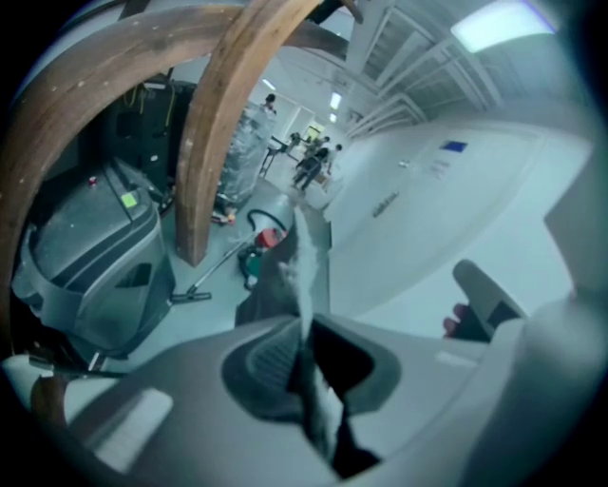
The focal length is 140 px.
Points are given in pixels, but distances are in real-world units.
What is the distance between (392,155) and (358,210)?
38.53 inches

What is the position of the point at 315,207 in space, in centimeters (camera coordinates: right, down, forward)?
(27.2, -92.2, 357.3)

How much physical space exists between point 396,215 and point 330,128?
16.636ft

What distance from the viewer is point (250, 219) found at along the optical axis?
1.53 metres

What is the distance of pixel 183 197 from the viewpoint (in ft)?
1.77

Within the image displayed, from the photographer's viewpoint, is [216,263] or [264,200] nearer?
[216,263]

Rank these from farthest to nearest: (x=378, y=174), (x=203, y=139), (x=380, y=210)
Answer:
1. (x=378, y=174)
2. (x=380, y=210)
3. (x=203, y=139)

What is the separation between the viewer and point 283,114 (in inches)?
172.58

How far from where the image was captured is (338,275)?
1483mm

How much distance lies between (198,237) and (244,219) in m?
0.81

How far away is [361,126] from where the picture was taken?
3.23 metres

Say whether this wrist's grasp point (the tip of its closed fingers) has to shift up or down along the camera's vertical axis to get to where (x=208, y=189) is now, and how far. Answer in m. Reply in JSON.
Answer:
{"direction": "up", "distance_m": 0.311}

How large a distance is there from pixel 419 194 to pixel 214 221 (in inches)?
71.16

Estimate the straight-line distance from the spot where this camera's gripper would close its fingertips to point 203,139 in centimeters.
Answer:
63.8

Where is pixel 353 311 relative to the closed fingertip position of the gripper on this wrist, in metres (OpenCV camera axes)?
(0.375, 0.479, 0.927)

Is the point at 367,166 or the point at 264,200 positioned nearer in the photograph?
the point at 264,200

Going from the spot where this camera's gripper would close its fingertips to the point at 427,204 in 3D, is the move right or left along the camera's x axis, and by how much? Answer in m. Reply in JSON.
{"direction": "right", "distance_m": 0.884}

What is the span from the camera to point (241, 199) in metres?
1.36

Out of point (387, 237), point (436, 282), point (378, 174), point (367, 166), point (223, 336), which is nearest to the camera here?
point (223, 336)

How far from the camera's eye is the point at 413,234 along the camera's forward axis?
0.87m

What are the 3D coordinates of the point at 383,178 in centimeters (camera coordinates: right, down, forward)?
(101.5, -85.5, 163.4)

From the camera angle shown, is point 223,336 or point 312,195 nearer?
point 223,336

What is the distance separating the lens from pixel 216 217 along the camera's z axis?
1183 mm

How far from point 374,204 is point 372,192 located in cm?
27.9

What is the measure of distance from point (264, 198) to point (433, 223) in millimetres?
2016

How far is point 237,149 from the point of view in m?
0.89

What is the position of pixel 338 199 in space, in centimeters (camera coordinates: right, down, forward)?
(71.8, -96.2, 295.5)
